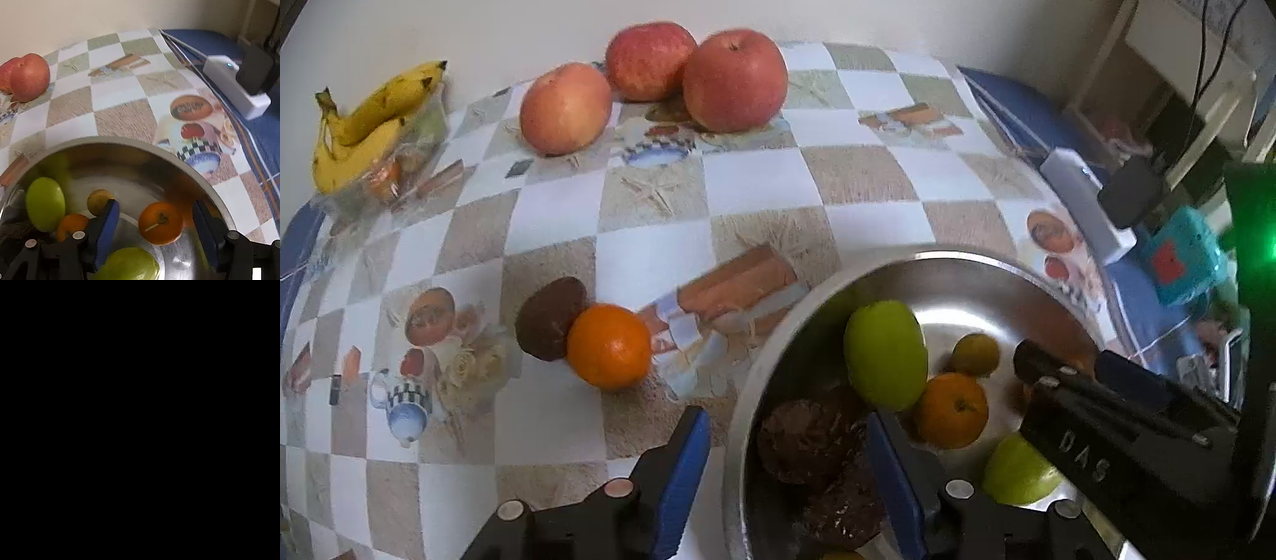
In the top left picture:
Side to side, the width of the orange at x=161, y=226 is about 0.04 m.
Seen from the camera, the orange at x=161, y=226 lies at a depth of 0.12 m.
